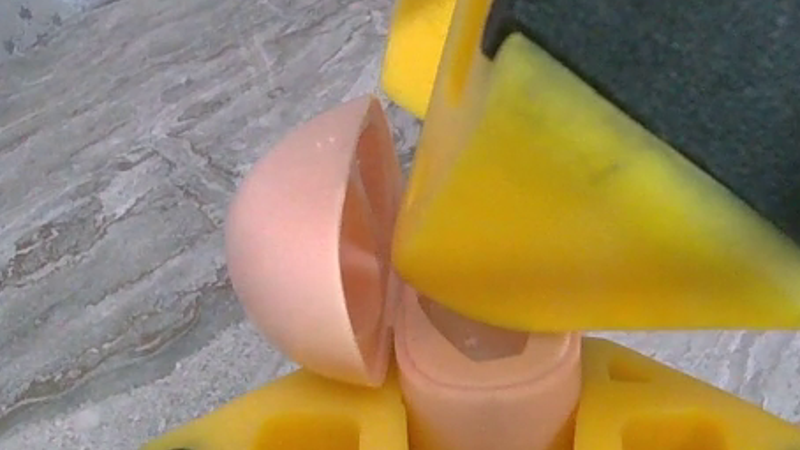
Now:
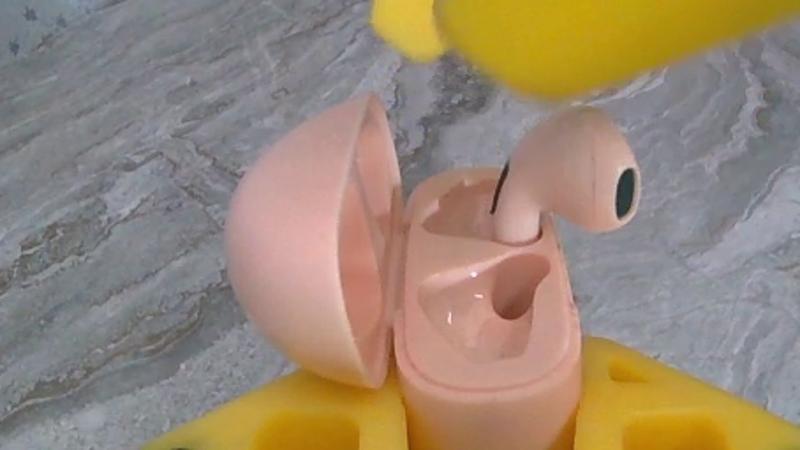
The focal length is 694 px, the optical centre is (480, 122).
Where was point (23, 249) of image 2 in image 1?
[18, 249]
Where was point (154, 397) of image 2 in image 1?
[149, 397]
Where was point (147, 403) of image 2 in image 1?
[142, 402]
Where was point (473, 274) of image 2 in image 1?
moved
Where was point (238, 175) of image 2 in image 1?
[234, 174]
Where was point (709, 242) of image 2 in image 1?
hidden
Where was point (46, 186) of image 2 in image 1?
[41, 185]
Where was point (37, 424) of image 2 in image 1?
[32, 424]
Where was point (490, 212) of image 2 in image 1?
moved
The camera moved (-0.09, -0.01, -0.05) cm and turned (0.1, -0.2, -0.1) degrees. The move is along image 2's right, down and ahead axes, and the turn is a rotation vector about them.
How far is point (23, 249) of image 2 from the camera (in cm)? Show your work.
Same point in image 1: (18, 249)
Lens distortion: small
Without the rotation = (18, 249) rotated by (-0.1, 0.2, 0.1) degrees = (21, 249)
Parallax in x = 21 − 23 = -2 px, too small to triangulate
Depth ≈ 38.8 cm
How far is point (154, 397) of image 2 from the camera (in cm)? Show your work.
Same point in image 1: (149, 397)
Lens distortion: small
Without the rotation = (149, 397) rotated by (-0.1, 0.2, 0.1) degrees = (151, 397)
Parallax in x = 151 − 154 = -3 px, too small to triangulate
Depth ≈ 30.3 cm
